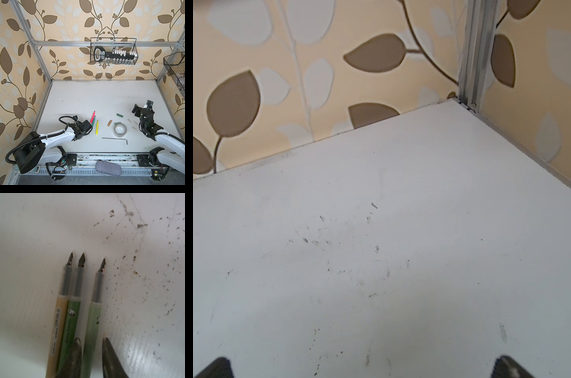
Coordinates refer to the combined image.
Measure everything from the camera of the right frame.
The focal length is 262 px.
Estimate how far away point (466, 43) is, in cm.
47.1
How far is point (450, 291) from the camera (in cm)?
25.4
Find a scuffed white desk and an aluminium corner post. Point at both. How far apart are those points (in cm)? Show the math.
Scuffed white desk: at (344, 259), depth ≈ 29.9 cm
Aluminium corner post: at (476, 45), depth ≈ 45.6 cm
Difference in the image plane ≈ 39.4 cm
Depth difference = 45.6 - 29.9 = 15.7 cm
Total distance = sqrt(difference in the image plane^2 + depth difference^2) = sqrt(39.4^2 + 15.7^2) = 42.4 cm
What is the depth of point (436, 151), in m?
0.403
